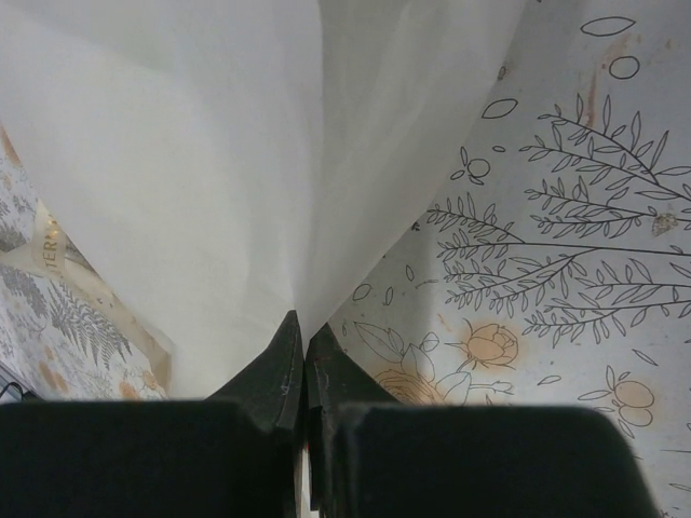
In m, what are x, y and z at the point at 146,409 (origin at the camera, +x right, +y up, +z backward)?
(-0.014, -0.011, -0.032)

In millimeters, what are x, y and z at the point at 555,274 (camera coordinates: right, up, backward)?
(66, -5, -152)

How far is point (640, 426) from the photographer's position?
154 millimetres

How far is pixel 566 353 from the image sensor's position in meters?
0.159

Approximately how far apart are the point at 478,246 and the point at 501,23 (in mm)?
68

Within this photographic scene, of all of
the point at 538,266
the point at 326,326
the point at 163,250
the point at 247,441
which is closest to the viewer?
the point at 247,441

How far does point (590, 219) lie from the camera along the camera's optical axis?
0.140 m

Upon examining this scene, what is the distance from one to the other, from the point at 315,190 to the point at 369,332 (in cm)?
9.1

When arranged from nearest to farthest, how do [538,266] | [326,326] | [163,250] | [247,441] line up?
[247,441], [326,326], [538,266], [163,250]

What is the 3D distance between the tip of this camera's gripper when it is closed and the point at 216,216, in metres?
0.051

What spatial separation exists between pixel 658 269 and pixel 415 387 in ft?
0.335

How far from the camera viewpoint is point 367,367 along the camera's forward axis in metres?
0.214

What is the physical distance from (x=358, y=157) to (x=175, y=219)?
0.278ft

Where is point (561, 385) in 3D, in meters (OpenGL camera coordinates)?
(0.073, -0.043, -0.164)

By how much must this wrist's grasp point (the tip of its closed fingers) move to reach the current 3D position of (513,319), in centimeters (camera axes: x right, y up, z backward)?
(7.0, -0.1, -1.7)

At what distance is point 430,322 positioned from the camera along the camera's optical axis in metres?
0.185

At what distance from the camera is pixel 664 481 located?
0.511 ft

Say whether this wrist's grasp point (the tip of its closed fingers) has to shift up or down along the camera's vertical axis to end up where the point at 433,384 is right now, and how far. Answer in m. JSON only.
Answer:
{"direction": "down", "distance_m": 0.032}

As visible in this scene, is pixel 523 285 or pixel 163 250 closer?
pixel 523 285

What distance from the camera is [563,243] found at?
14.7 centimetres

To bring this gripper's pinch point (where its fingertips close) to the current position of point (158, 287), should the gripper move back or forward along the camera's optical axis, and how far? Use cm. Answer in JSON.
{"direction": "forward", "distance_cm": 5.2}

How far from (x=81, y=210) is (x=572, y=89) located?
0.196m

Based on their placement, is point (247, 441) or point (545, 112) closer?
point (247, 441)

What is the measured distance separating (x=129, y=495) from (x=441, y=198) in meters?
0.148

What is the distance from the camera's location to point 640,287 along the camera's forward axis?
0.139m

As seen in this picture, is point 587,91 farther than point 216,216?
No

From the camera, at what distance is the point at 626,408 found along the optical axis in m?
0.154
